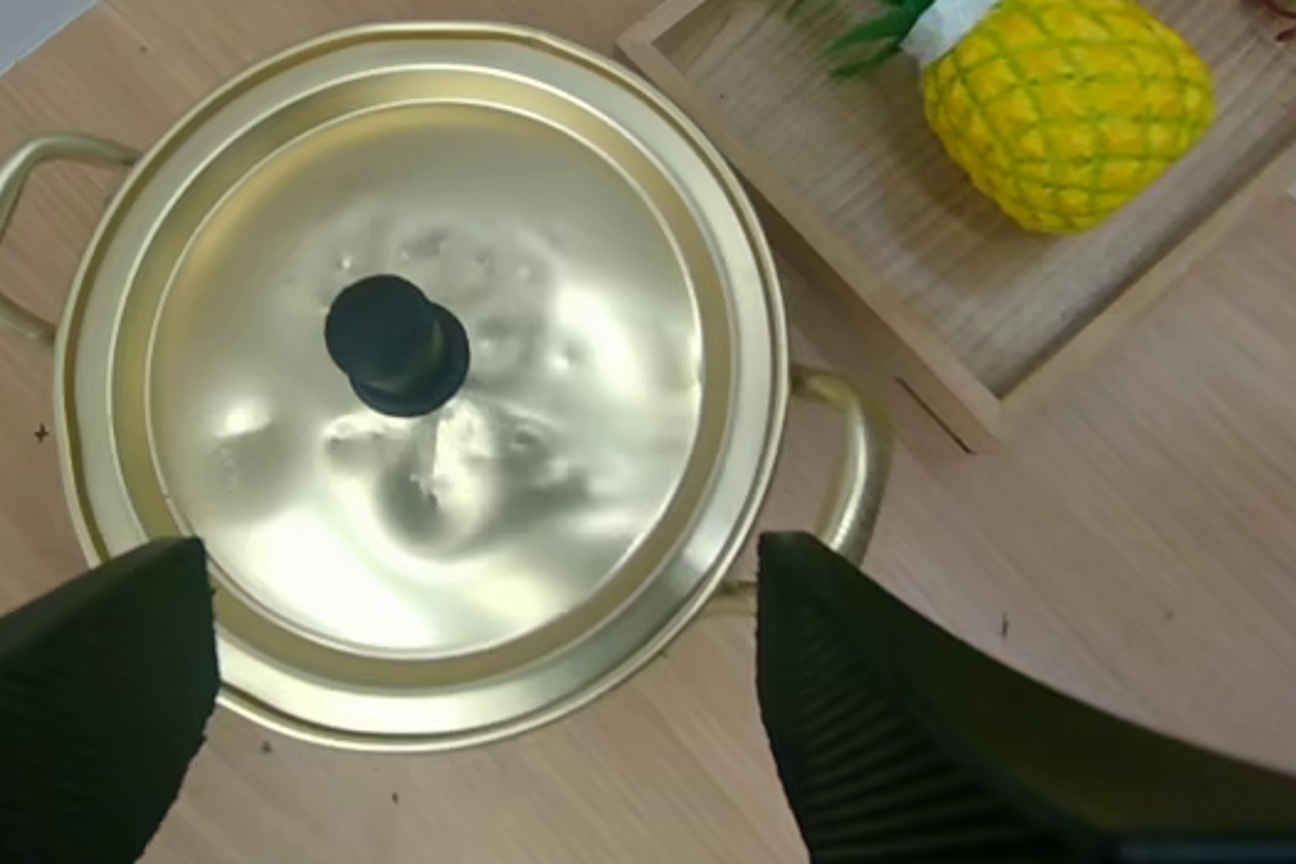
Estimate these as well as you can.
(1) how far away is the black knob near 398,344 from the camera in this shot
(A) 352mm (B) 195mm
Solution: (B) 195mm
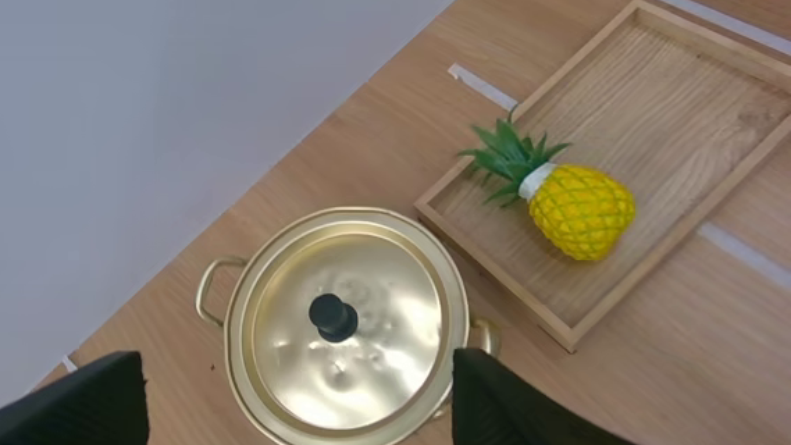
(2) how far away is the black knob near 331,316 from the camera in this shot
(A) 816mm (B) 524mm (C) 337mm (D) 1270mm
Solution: (C) 337mm
